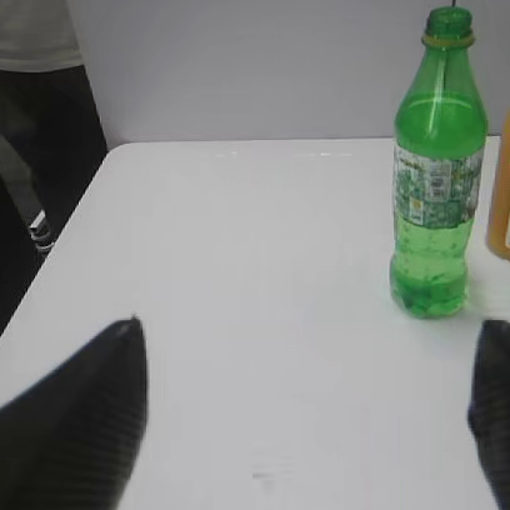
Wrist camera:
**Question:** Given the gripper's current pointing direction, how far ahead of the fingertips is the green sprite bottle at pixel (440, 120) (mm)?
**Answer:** 280 mm

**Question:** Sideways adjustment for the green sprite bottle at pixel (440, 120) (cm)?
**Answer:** right: 8.7 cm

